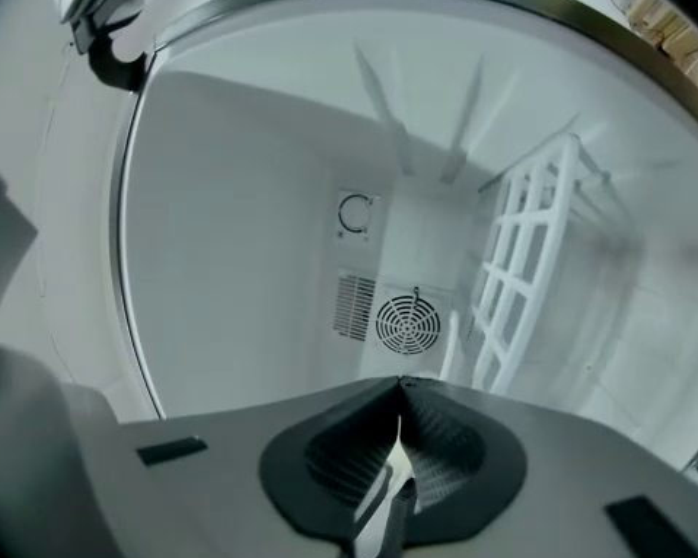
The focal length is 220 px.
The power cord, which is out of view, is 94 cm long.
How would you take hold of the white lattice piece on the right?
Grip one of its bars gently.
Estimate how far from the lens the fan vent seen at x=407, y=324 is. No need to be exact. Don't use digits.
two hundred fifty-eight millimetres
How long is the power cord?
The power cord is 94 cm long.
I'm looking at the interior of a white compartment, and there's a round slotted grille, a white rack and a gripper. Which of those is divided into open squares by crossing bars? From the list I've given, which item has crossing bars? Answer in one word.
Rack
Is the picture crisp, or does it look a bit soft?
It looks a bit soft, with fine details slightly blurred.
